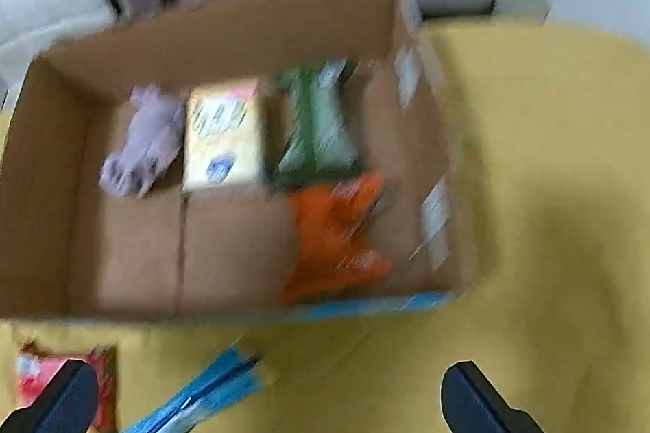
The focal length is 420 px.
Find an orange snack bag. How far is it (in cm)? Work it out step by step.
Pixel: (338, 260)
Endpoints: (326, 184), (339, 292)
Size in pixels = √((339 - 326)² + (292 - 184)²) = 109 px
Physical size ≈ 7.4 cm
Distance = focal length × physical size / size in pixels = 420 × 7.4 / 109 = 28.5 cm
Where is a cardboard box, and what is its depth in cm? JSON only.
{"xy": [67, 251], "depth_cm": 36.7}
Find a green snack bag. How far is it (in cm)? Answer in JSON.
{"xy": [319, 151], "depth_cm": 30.5}
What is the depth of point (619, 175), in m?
0.289
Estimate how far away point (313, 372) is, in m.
0.310
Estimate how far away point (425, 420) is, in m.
0.285
